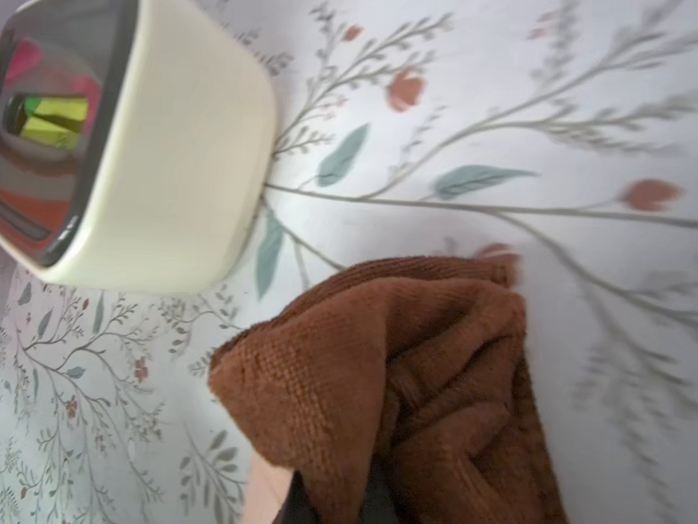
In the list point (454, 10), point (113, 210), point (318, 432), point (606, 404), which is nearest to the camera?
point (318, 432)

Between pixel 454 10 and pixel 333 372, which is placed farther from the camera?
pixel 454 10

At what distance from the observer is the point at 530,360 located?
0.104m

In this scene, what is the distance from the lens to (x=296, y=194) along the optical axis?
0.533ft

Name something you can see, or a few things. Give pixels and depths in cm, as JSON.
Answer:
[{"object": "cream box", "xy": [179, 145], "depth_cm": 12.7}]

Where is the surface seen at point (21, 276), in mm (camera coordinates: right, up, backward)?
(-330, -14, -339)

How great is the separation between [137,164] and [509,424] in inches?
5.47

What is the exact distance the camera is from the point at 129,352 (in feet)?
0.707

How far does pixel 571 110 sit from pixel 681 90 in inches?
0.96

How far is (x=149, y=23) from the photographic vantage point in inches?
4.47

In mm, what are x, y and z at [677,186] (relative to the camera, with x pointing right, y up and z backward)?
(86, 18, -94)

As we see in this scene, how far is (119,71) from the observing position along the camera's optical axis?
0.114m

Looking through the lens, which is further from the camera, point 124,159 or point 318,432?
point 124,159

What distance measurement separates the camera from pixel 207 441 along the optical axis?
0.168 metres

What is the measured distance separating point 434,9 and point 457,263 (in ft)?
0.318

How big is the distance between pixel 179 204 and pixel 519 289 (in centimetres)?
12.3

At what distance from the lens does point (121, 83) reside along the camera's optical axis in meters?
0.113

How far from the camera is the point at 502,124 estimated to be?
0.393 feet
